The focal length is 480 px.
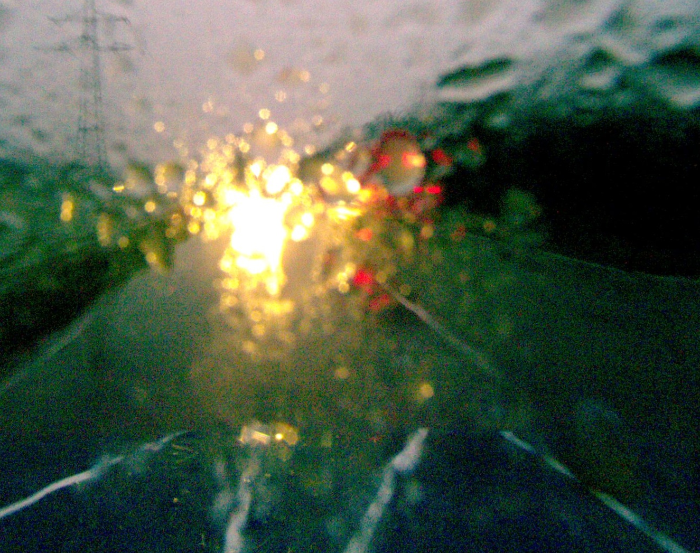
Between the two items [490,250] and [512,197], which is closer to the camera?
[490,250]

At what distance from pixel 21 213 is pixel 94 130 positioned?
14.6 meters

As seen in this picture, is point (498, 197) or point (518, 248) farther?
point (498, 197)

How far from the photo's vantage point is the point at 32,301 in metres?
6.44

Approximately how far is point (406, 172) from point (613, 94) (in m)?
10.3

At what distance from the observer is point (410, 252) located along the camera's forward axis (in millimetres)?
11559

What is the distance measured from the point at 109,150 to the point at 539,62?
190 ft

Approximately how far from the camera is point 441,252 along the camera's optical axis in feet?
37.9

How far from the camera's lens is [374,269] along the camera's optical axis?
9607 millimetres

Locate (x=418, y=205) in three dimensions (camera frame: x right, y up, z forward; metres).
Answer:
(1.53, 1.69, 11.53)

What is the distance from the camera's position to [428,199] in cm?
1157

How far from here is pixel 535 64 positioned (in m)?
18.6

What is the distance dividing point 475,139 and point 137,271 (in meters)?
22.3

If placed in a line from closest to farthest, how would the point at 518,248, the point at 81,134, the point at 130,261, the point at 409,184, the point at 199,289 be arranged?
the point at 199,289, the point at 130,261, the point at 409,184, the point at 518,248, the point at 81,134

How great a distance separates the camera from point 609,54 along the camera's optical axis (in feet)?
63.8

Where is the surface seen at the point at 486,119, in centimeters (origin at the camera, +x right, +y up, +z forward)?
(623, 739, 2302)

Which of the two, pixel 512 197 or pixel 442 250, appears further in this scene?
pixel 512 197

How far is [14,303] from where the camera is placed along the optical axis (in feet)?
21.3

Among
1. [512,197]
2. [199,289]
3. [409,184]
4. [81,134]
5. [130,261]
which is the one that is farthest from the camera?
[81,134]

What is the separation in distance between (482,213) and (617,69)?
8276 millimetres

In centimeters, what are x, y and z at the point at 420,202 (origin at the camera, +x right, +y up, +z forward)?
(156, 176, 1152)

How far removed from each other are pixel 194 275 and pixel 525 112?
53.9 feet

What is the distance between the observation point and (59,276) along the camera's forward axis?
26.3 feet
